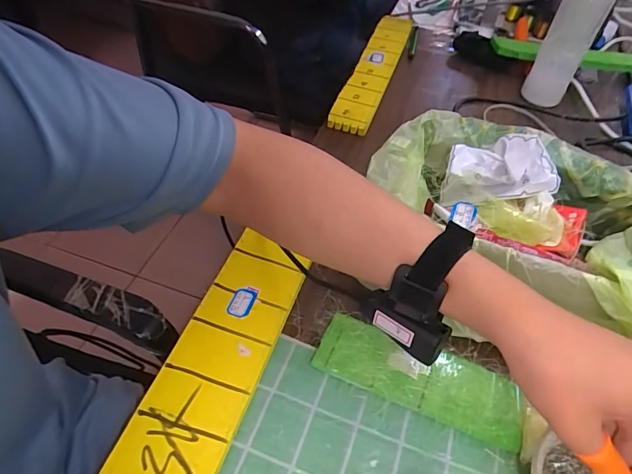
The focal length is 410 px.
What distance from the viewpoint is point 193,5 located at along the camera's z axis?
3.034 feet

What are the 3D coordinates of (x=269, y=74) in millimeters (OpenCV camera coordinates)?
(-111, -394, 1005)

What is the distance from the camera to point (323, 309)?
405mm

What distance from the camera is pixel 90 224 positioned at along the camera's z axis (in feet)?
0.964

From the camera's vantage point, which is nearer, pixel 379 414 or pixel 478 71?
pixel 379 414

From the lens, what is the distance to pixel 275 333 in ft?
1.261

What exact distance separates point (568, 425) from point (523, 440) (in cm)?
10.3

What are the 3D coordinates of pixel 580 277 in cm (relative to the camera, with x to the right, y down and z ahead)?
(20.8, 3.1, 31.3)

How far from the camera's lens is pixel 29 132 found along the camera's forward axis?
226 millimetres

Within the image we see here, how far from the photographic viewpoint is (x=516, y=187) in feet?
1.253

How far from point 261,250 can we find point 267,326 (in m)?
0.086

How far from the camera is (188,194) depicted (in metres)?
0.285

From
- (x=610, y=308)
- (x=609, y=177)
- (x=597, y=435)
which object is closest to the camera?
(x=597, y=435)

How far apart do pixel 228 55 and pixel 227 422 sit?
91.4 centimetres

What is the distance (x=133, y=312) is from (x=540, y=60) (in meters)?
0.643

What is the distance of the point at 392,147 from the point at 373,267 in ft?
0.533

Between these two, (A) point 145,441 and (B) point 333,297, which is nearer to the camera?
(A) point 145,441

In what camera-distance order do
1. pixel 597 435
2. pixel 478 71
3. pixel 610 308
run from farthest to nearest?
1. pixel 478 71
2. pixel 610 308
3. pixel 597 435

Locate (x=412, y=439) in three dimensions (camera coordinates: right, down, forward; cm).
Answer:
(8.0, 16.6, 33.8)

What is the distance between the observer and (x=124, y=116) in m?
0.249

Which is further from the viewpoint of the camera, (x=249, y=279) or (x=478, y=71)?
(x=478, y=71)

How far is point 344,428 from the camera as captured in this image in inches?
13.46

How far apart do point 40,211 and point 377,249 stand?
0.215 m
